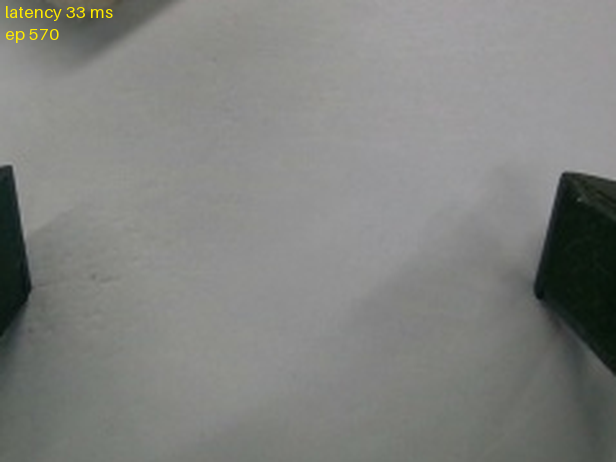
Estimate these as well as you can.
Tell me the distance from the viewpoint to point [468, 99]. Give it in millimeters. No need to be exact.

124 millimetres

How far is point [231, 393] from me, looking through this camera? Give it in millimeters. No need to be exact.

93 millimetres

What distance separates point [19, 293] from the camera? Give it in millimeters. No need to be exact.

90 millimetres

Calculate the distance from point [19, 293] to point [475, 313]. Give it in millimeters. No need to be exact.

80 millimetres

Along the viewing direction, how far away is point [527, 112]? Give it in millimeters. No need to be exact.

124 millimetres

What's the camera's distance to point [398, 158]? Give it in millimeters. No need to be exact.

115 millimetres

